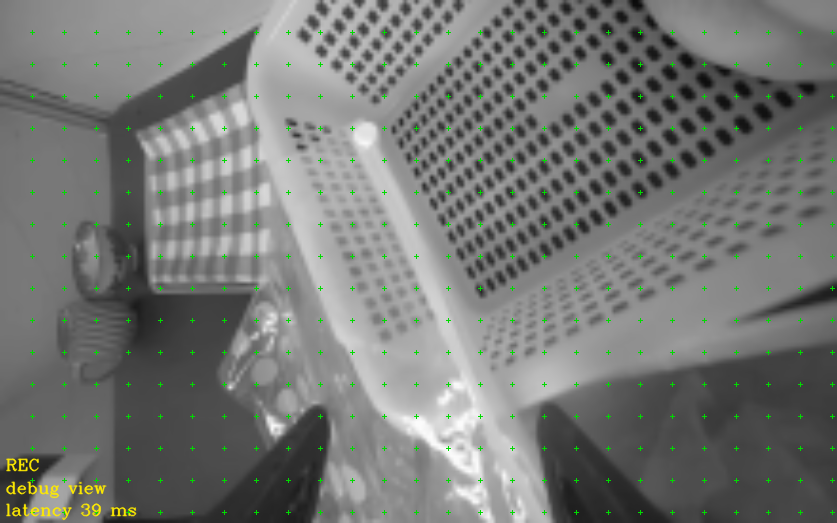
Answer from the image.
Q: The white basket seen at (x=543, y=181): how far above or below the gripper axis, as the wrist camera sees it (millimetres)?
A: 38 mm up
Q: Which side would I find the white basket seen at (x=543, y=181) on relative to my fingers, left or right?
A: right
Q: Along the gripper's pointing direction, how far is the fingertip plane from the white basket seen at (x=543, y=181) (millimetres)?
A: 151 mm
